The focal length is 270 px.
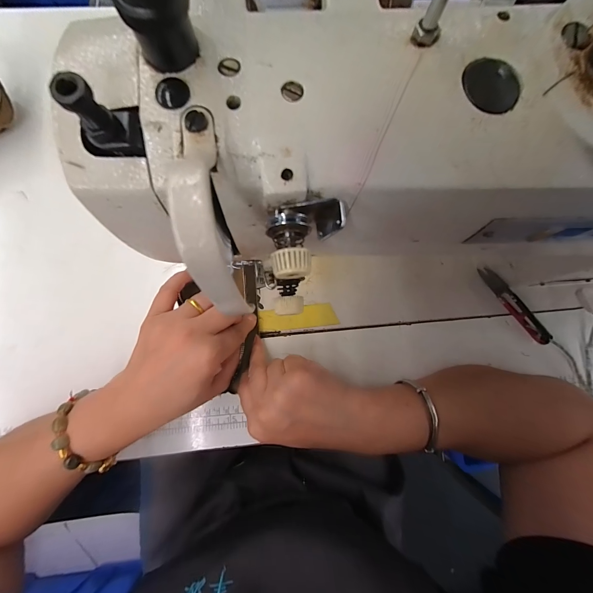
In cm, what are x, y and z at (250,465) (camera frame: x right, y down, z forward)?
(-6.9, 25.2, 40.8)

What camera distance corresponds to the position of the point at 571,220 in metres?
0.12

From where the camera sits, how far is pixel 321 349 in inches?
11.97

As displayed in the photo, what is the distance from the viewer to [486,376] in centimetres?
25.1

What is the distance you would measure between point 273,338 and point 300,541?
0.19 meters

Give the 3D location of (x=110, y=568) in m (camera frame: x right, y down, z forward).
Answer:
(-0.375, 0.548, 0.552)

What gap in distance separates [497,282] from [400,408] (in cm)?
18.9

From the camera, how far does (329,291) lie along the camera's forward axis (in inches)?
12.37

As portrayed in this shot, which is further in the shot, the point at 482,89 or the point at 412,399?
the point at 412,399

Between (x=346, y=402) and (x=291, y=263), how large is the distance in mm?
173

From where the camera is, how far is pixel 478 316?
1.034 feet

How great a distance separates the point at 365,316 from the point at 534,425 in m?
0.17

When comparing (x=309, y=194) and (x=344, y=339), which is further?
(x=344, y=339)

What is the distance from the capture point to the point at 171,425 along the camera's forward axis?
288mm

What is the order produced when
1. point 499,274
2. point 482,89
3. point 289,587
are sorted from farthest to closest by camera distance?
point 499,274, point 289,587, point 482,89

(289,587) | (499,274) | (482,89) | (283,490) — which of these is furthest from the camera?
(283,490)

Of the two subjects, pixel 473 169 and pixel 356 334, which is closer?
pixel 473 169

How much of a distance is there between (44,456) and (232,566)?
18.0 cm

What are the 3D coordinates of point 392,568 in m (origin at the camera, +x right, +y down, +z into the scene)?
(0.082, 0.231, 0.232)

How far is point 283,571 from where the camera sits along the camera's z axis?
231 mm

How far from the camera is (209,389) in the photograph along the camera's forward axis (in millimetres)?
239

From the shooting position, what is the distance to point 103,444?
22.0 centimetres

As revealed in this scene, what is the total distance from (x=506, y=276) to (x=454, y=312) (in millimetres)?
65
